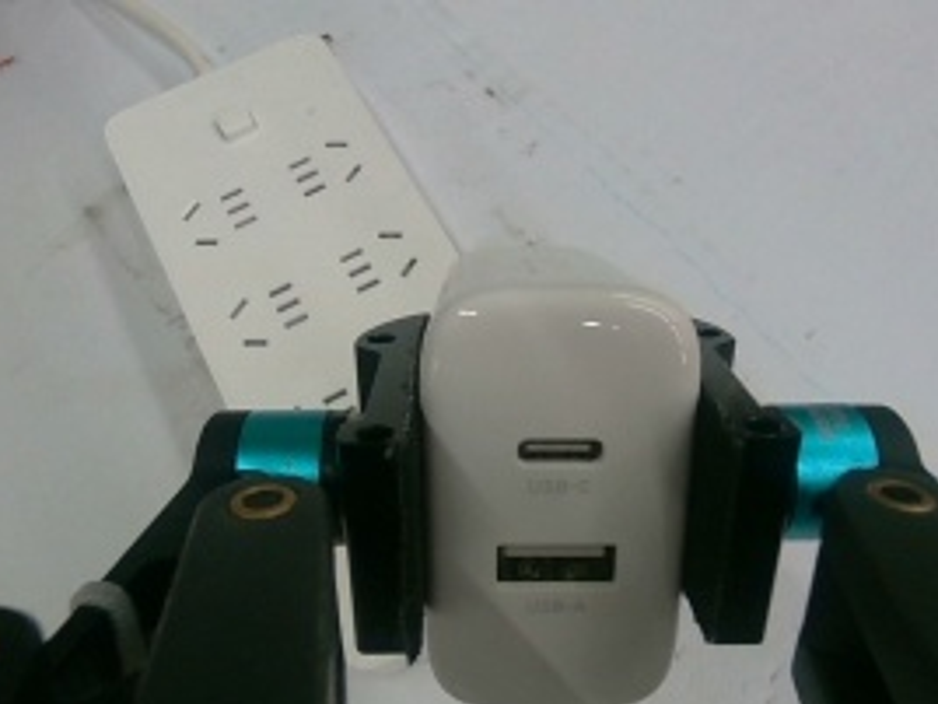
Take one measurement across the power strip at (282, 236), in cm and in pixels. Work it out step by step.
True size: about 8.3 cm
Edge pixels: (173, 287), (408, 178)
Size in the image = sqrt((408 - 173)^2 + (287 - 178)^2) = 259 px
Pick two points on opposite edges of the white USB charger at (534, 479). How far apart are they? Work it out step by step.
True size: about 3.3 cm
Edge pixels: (428, 479), (687, 479)
Size in the image = 687 - 428 = 259 px
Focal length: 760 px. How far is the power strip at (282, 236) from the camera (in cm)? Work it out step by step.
Distance = focal length * true size / size in the image = 760 * 8.3 / 259 = 24.4 cm
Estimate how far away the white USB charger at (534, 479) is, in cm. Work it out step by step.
Distance = focal length * true size / size in the image = 760 * 3.3 / 259 = 9.7 cm
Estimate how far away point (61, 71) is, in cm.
31.2
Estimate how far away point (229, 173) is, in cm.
25.4
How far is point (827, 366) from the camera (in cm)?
25.2
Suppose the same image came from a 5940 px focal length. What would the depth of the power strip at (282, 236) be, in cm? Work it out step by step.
Distance = focal length * true size / size in the image = 5940 * 8.3 / 259 = 190.4 cm
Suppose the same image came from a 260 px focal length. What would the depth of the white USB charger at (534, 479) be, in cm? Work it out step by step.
Distance = focal length * true size / size in the image = 260 * 3.3 / 259 = 3.3 cm
